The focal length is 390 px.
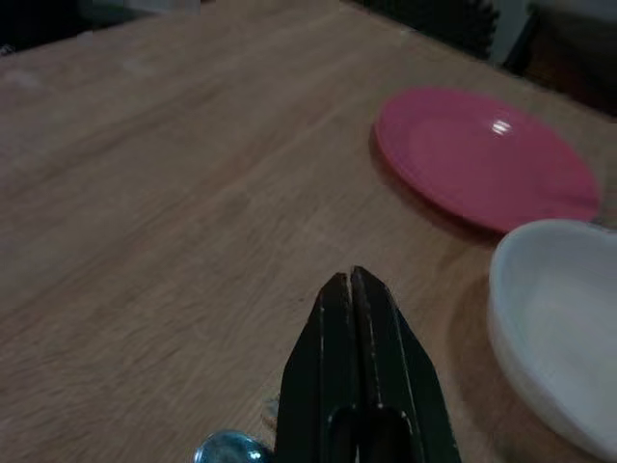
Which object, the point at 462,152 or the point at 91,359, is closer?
the point at 91,359

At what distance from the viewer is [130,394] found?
0.202 meters

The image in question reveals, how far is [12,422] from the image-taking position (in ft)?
0.608

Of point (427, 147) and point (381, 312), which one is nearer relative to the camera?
point (381, 312)

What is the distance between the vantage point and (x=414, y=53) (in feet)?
1.808

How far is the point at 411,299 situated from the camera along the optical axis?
275 millimetres

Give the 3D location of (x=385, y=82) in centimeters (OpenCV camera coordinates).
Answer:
(8.6, -18.4, 48.0)

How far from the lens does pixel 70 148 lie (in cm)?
30.8

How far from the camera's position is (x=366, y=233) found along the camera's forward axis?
0.308 m

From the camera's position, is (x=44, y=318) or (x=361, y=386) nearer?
(x=361, y=386)

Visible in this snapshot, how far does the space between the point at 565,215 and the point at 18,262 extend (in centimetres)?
43.3

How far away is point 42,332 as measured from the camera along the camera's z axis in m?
0.214

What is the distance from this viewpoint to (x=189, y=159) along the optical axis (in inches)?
12.84

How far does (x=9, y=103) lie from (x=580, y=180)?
0.531 metres

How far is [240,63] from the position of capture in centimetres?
44.4

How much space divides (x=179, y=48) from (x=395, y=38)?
12.32 inches

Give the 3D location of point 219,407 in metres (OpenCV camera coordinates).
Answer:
(-0.051, 0.093, 0.206)

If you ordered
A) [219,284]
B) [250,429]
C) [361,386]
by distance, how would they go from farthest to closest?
[219,284] → [250,429] → [361,386]

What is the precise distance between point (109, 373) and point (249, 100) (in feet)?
0.943

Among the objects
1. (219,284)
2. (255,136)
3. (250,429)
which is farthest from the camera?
(255,136)

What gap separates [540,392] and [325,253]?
153 millimetres

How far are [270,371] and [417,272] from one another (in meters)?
0.133

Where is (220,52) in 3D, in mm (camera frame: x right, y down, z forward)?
(-109, -207, 449)
